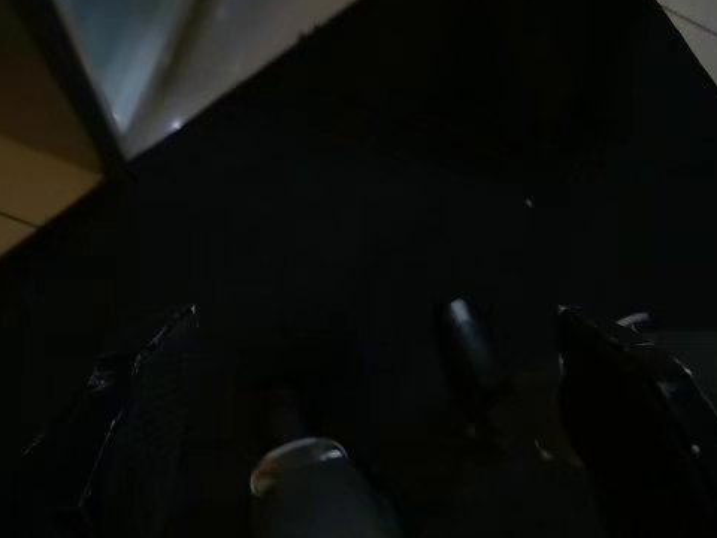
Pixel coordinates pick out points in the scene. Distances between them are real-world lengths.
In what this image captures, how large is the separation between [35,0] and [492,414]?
0.531 meters

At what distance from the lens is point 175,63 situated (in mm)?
661

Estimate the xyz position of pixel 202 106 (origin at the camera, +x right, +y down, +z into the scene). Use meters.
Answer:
(-0.174, -0.182, 0.666)

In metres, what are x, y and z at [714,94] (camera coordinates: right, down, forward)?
(0.499, -0.244, 0.851)

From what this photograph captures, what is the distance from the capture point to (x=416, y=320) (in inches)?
27.63

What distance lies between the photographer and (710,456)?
71 mm

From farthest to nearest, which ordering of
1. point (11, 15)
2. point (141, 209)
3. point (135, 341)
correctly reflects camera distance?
point (141, 209), point (11, 15), point (135, 341)

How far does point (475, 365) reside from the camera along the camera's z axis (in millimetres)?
670

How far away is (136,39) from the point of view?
548mm

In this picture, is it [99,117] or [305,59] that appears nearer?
[99,117]

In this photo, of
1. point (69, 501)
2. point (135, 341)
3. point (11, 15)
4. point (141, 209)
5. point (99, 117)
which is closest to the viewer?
point (69, 501)

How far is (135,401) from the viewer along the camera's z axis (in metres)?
0.078

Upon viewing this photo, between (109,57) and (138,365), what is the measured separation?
0.486 metres

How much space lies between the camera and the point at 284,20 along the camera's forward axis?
698 mm

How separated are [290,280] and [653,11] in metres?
0.626

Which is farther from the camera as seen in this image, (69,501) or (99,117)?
(99,117)

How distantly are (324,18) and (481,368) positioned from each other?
0.445m

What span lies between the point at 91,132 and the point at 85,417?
467 mm

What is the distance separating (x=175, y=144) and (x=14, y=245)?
19.7 centimetres

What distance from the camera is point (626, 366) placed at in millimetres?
86

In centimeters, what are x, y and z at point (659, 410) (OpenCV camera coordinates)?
(3.8, 1.8, 7.8)

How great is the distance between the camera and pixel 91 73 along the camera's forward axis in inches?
15.19
